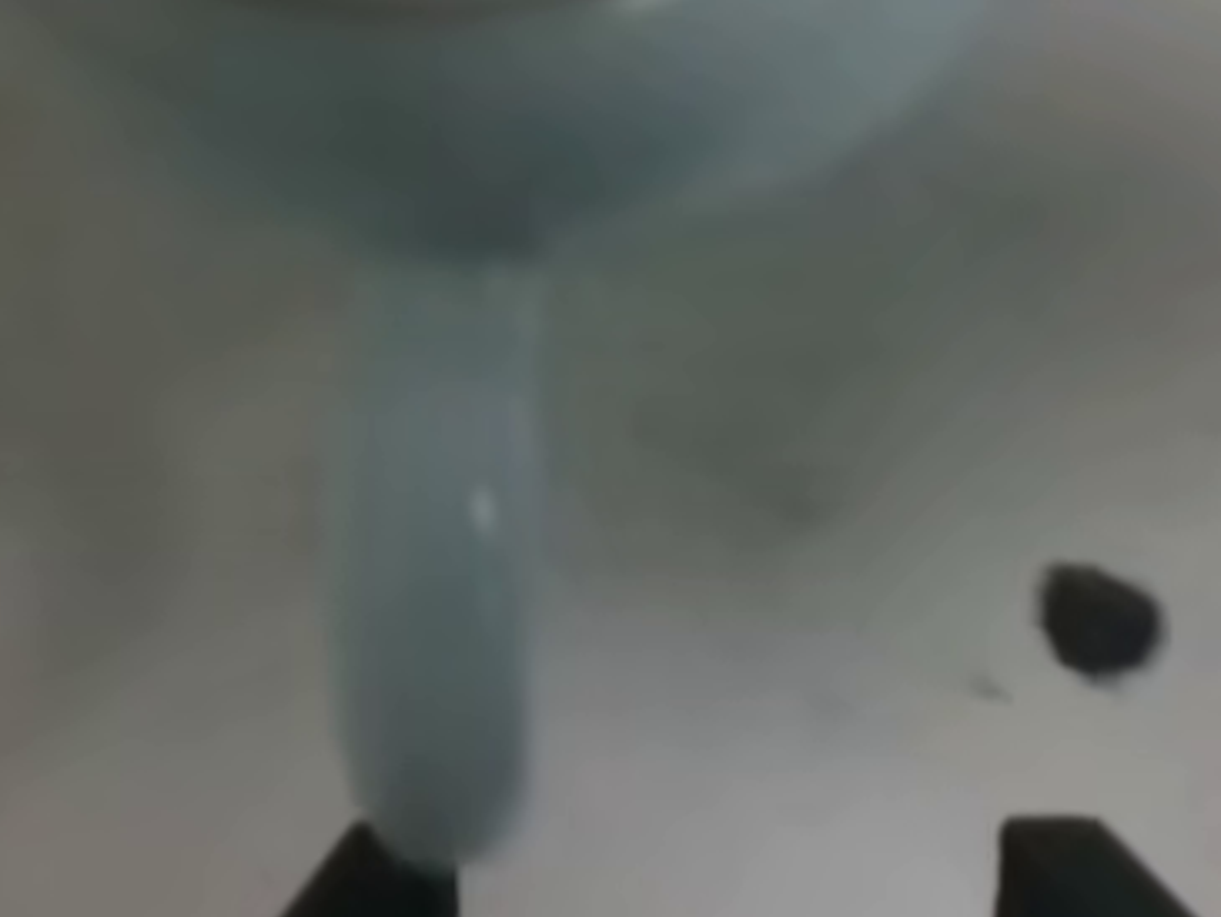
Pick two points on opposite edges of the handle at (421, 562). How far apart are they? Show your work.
Real span ≈ 1.6 cm
Endpoints: (337, 558), (531, 568)
Apparent span = √((531 - 337)² + (568 - 558)²) = 194 px
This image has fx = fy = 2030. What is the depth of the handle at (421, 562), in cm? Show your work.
Distance = focal length × real span / apparent span = 2030 × 1.6 / 194 = 16.7 cm
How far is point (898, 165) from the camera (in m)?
0.165
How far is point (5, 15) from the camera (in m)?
0.163
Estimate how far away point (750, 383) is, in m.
0.166
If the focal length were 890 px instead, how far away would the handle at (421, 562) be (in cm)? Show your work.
Distance = focal length × real span / apparent span = 890 × 1.6 / 194 = 7.3 cm
